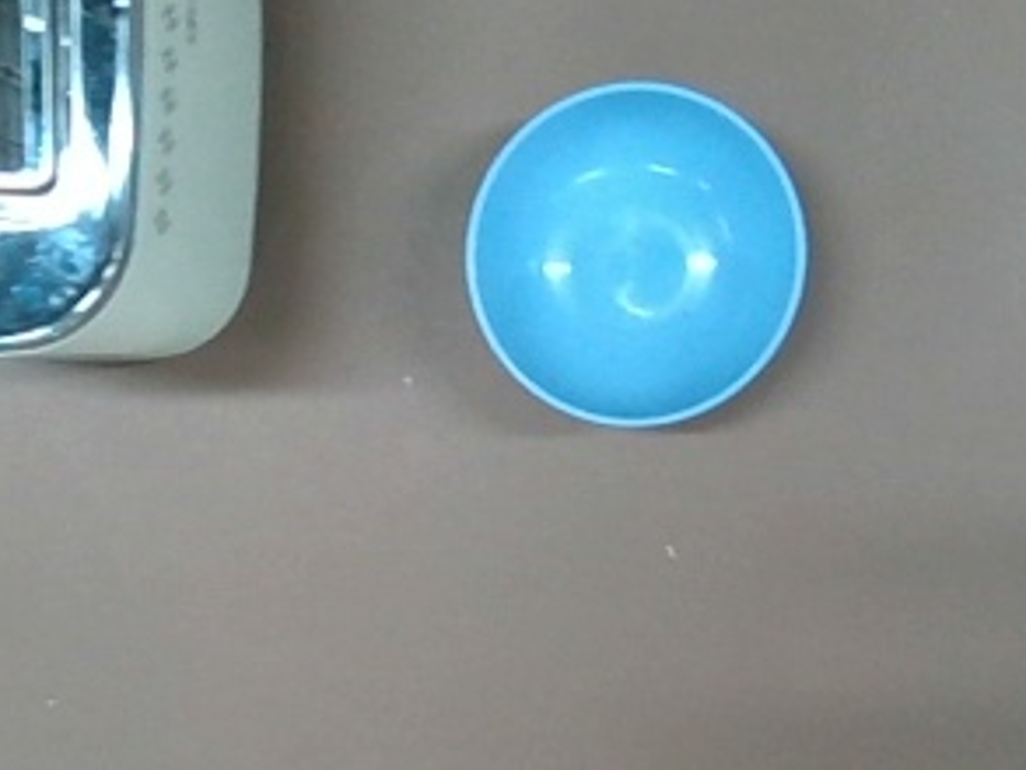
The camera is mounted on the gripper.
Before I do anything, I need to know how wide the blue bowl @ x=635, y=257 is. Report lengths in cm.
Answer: 14.0 cm or so.
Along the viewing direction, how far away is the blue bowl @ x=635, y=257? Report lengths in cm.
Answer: I'd estimate 58.0 cm.
